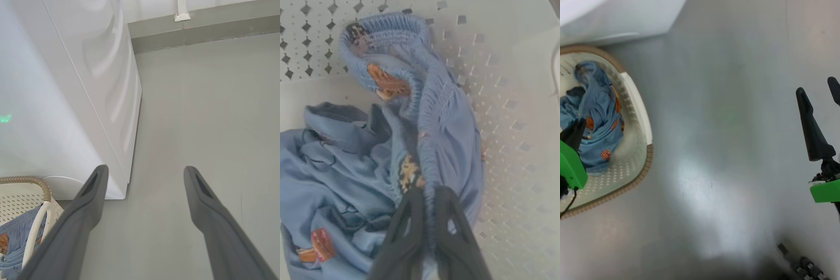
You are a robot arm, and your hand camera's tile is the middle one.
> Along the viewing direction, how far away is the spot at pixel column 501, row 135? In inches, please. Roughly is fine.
Approx. 6 inches
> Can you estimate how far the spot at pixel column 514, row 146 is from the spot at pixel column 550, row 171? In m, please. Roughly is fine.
Approx. 0.02 metres
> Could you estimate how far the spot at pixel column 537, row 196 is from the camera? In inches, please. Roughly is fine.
Approx. 5 inches
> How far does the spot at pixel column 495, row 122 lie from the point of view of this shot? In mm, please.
Approx. 144 millimetres
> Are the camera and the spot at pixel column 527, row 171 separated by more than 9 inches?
Nope
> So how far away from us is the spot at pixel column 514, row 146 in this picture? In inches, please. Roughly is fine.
Approx. 6 inches
